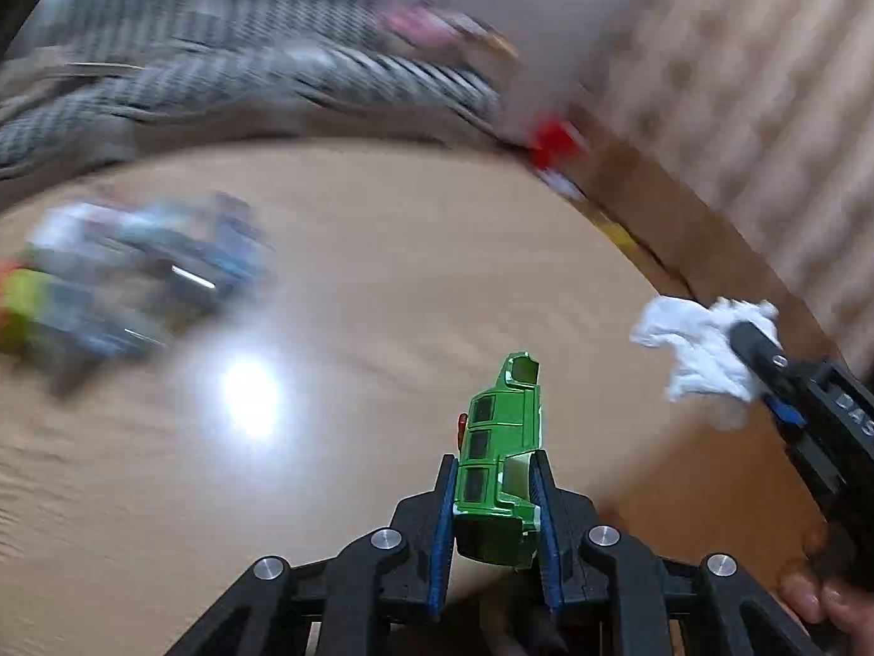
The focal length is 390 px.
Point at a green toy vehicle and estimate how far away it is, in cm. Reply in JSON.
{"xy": [496, 521], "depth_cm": 9.6}
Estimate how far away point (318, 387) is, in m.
0.226
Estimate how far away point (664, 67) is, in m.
1.378
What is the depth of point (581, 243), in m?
0.504
